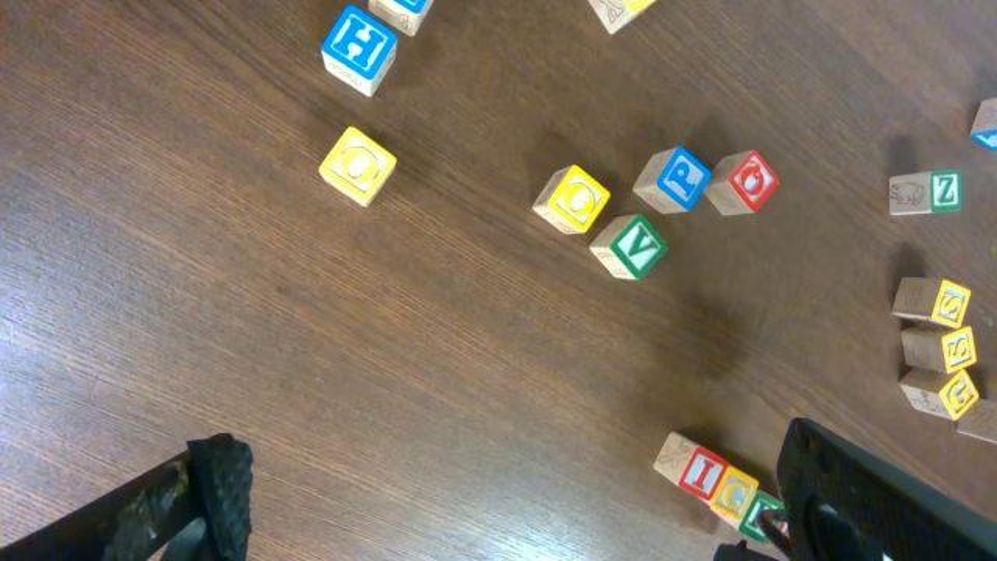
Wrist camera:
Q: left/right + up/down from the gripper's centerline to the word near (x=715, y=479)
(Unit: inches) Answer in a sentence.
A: For a straight-on approach to the word near (x=715, y=479), shift the end effector 5.7 inches to the right and 7.7 inches down.
